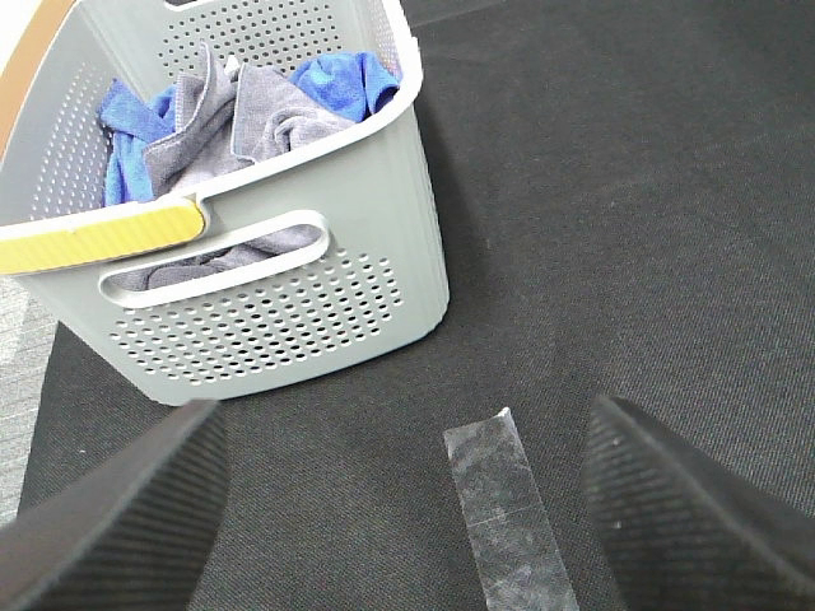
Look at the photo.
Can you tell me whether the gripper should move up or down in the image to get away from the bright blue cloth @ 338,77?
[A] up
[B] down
[B]
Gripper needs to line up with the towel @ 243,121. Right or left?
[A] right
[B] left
[B]
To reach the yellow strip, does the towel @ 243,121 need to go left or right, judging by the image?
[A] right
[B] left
[B]
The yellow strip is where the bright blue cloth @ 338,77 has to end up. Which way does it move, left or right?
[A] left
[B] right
[A]
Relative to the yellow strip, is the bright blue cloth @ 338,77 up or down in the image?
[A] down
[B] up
[B]
